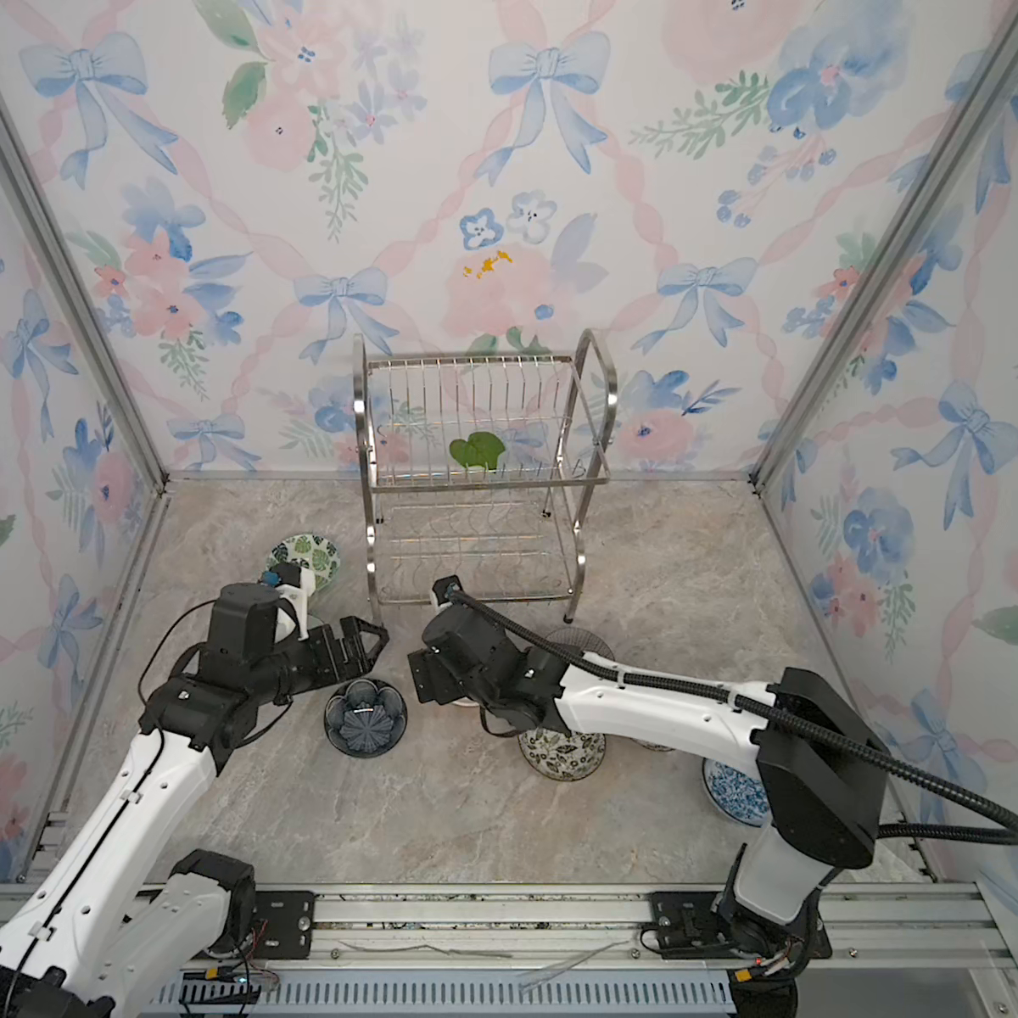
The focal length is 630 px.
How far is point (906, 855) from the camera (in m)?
0.812
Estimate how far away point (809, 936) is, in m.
0.648
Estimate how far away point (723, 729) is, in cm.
48.7
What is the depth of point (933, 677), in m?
0.850
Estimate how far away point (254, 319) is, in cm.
101.9
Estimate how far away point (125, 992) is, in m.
0.483
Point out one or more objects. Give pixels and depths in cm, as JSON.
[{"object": "stainless steel dish rack", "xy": [473, 465], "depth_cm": 85.7}, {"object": "green leaf-shaped dish", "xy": [480, 450], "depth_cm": 88.1}, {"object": "dark blue flower bowl", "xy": [365, 717], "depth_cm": 90.8}]
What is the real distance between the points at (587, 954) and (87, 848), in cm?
57.8
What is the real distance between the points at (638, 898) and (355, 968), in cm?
35.2
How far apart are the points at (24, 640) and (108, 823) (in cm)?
50.1
